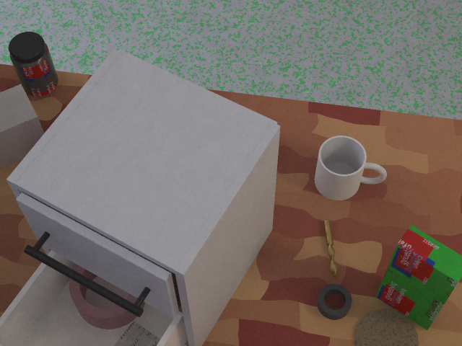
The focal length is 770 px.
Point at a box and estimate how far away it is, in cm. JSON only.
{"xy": [420, 277], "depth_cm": 101.4}
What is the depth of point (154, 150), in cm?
93.8
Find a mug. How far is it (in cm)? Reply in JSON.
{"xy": [343, 162], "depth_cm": 126.1}
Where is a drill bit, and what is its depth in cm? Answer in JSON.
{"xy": [330, 245], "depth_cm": 118.2}
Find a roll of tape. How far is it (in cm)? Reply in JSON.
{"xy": [337, 291], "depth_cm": 114.1}
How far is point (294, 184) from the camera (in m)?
1.247
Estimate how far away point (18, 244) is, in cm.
119.9
